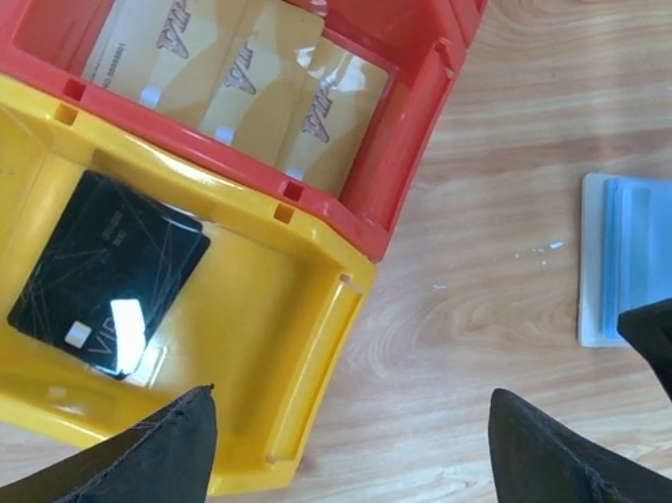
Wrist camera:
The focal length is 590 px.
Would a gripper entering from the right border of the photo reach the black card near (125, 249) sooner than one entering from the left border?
no
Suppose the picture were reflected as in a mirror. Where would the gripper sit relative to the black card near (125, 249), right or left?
left
